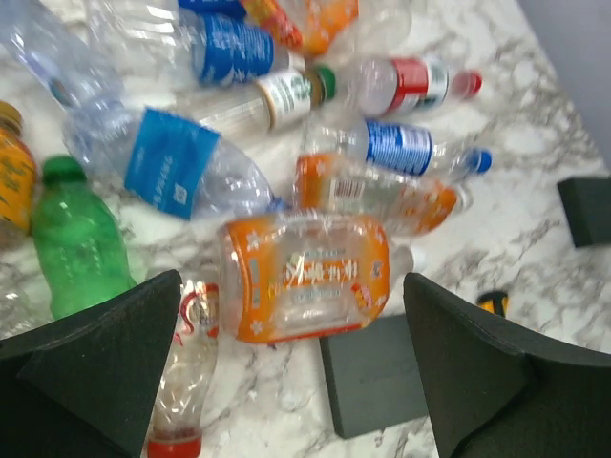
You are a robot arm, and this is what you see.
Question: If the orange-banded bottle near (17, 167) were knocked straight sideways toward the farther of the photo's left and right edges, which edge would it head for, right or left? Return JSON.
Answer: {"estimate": "right"}

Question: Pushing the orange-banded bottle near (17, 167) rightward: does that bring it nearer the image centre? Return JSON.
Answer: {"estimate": "yes"}

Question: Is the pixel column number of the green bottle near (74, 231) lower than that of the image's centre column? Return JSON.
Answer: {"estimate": "yes"}

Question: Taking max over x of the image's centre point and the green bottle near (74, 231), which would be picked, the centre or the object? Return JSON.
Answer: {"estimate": "the centre"}

